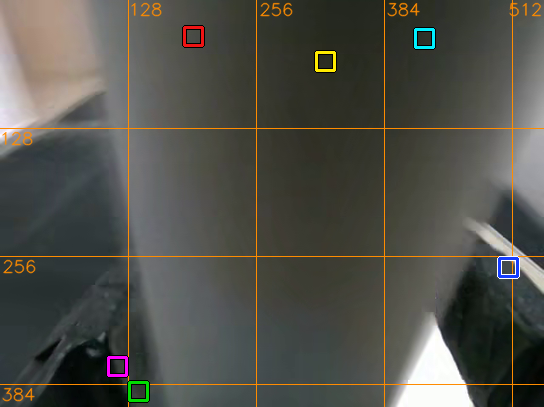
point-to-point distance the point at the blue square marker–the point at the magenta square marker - 8 cm.
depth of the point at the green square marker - 7 cm.
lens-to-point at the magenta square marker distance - 6 cm.
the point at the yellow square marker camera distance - 4 cm.
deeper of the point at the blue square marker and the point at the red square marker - The point at the blue square marker.
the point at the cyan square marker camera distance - 4 cm.
